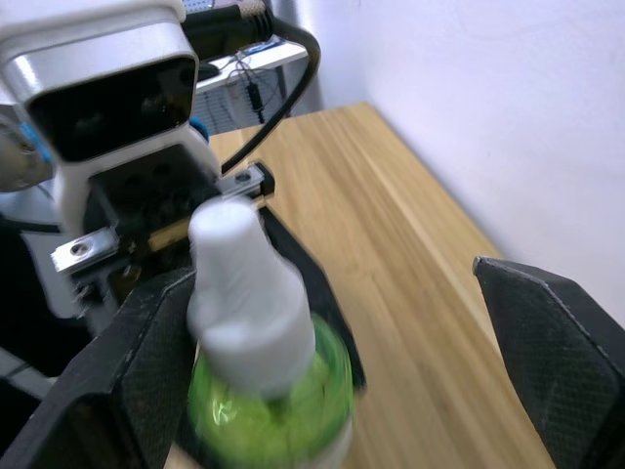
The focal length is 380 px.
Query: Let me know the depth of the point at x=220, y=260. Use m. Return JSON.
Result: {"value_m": 0.075}
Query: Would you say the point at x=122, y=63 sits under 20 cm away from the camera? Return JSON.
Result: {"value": true}
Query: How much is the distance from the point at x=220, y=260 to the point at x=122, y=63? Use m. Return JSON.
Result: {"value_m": 0.057}
